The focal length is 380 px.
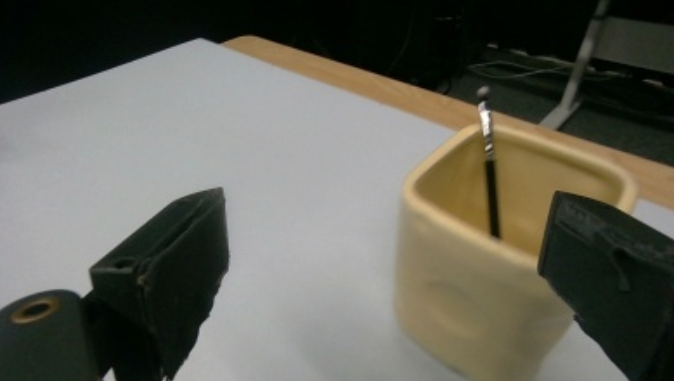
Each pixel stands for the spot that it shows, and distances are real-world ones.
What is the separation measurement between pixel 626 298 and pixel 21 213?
1.407 feet

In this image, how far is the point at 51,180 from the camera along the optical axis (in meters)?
0.37

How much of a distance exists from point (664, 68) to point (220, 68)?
1540mm

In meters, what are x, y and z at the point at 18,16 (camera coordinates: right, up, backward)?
(-0.616, 0.337, -0.742)

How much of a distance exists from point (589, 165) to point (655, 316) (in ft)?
0.45

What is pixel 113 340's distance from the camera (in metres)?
0.06

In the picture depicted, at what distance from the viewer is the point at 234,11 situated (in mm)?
1345

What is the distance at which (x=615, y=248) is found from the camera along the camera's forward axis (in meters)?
0.07

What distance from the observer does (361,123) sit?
417 millimetres

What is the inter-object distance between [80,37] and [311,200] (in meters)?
0.86

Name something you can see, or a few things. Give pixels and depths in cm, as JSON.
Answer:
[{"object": "thin dark stick", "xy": [489, 163], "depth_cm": 19.3}]

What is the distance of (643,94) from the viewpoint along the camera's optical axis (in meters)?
1.64

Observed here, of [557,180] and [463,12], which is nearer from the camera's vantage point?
[557,180]

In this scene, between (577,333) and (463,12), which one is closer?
(577,333)

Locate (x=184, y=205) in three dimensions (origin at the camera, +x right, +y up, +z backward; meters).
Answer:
(-0.033, -0.003, -0.083)

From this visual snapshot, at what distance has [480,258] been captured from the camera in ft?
0.47

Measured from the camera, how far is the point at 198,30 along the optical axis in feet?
3.93

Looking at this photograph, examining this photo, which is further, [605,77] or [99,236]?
[605,77]
